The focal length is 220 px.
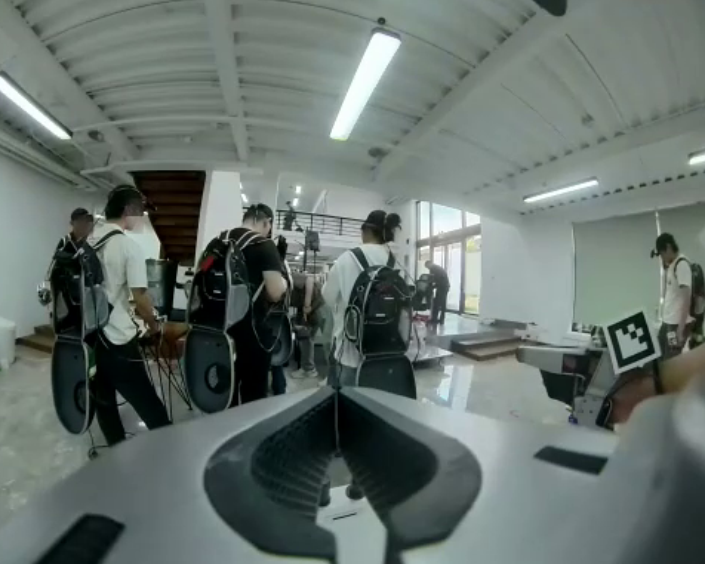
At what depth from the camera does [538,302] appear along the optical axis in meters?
4.209

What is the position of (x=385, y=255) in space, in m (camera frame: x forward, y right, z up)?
(1.277, 0.192, 0.153)

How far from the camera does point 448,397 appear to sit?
2.224 metres

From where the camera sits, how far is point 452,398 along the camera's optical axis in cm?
219.0

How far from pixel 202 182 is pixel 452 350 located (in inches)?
201.70

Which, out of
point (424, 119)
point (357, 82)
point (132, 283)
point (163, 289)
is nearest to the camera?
point (132, 283)

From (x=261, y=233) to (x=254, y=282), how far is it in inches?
12.52

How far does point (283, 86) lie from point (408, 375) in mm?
2495

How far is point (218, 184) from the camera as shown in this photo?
9.138 feet

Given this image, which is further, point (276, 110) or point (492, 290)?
point (492, 290)

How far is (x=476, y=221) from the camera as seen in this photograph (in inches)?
211.97

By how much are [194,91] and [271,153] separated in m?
1.323

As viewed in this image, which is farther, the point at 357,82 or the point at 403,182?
the point at 403,182

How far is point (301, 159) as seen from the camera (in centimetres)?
284.9

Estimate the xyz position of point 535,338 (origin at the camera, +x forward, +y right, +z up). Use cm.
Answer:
(409.3, 394.5, -121.3)

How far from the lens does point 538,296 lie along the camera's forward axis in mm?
4218

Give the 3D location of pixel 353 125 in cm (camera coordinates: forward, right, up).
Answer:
(175.9, 2.7, 140.5)

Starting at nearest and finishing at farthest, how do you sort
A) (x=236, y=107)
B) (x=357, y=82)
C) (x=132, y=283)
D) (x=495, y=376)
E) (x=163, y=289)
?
(x=132, y=283), (x=357, y=82), (x=236, y=107), (x=495, y=376), (x=163, y=289)

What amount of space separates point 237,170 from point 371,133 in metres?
1.877

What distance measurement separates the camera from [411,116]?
6.505ft

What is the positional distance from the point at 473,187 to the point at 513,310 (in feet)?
10.349

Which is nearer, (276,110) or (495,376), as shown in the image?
(276,110)

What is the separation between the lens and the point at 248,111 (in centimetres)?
188.1
